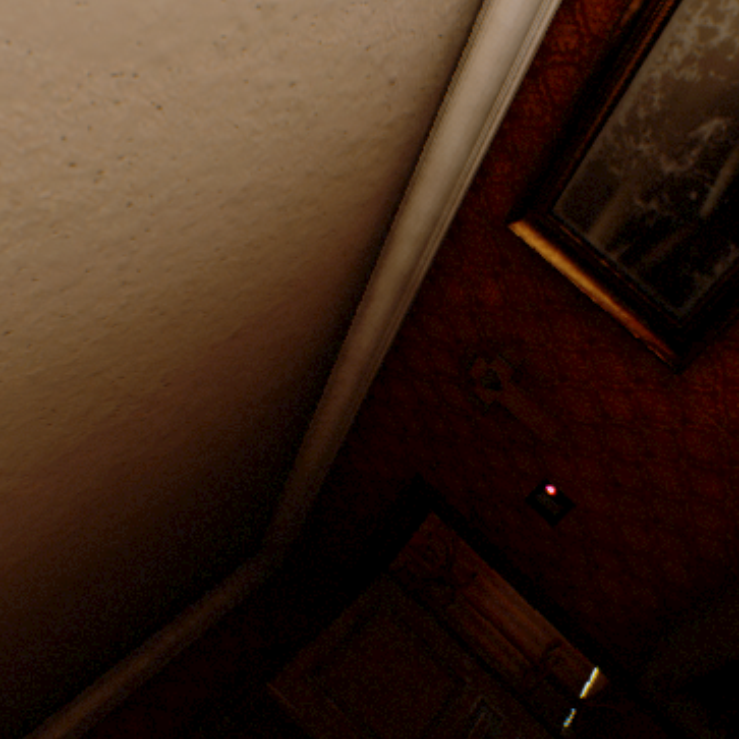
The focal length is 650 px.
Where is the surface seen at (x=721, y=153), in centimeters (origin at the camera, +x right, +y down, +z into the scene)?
(121, -74, 211)

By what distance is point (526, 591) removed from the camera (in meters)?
3.69

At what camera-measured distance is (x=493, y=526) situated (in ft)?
12.3

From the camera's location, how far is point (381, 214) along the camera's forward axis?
302 centimetres

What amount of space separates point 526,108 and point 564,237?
0.52 m

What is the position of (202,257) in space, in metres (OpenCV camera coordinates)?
(-0.53, -0.36, 2.30)

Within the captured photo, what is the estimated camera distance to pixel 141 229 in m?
2.01

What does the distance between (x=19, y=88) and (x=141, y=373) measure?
1.21 meters

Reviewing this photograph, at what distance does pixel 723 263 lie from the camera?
7.37 ft

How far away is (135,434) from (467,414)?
162cm

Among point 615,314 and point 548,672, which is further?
point 548,672

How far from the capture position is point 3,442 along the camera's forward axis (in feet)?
7.39

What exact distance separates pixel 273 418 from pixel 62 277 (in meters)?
1.99

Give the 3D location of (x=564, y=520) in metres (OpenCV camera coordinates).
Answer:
(1.06, 0.82, 3.35)

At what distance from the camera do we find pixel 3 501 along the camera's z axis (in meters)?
2.48

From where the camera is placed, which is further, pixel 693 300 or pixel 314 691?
pixel 314 691

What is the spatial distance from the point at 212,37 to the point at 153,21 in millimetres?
171

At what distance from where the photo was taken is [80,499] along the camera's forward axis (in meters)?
2.87

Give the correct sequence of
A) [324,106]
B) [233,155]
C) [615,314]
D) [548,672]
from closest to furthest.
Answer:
[233,155] < [324,106] < [615,314] < [548,672]

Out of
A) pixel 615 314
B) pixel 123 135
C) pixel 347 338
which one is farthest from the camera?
pixel 347 338

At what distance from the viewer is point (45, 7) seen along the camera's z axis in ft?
4.62

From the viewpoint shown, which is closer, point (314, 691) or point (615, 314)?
point (615, 314)

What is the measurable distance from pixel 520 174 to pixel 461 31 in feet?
1.87
